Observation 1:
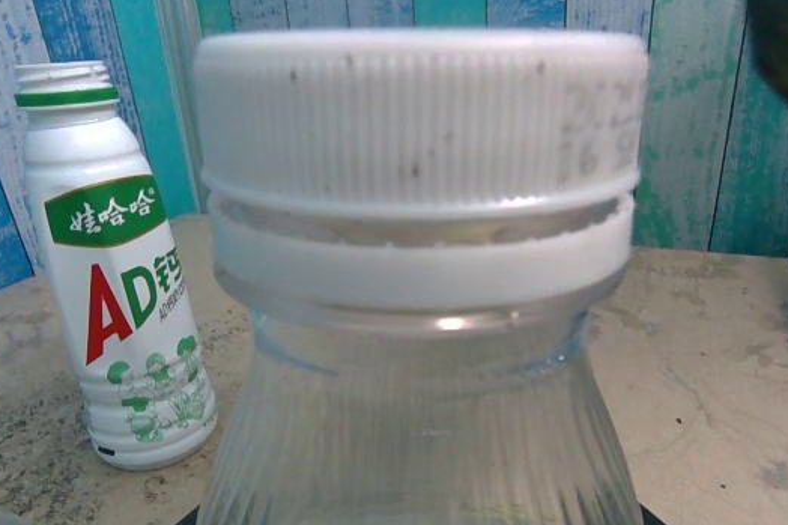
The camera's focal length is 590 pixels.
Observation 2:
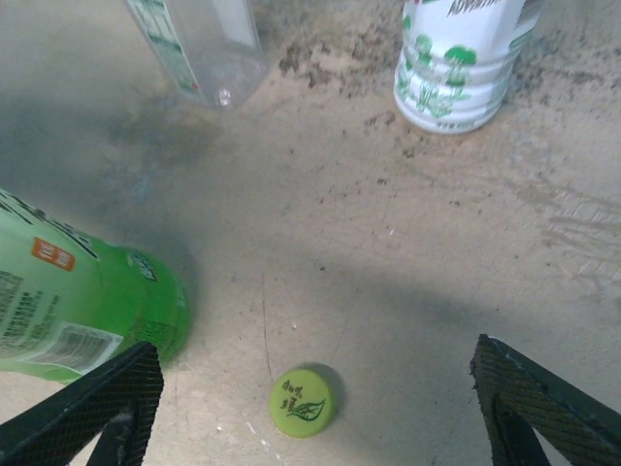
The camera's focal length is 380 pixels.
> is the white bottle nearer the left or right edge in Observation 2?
right
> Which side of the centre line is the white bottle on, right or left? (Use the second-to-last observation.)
left
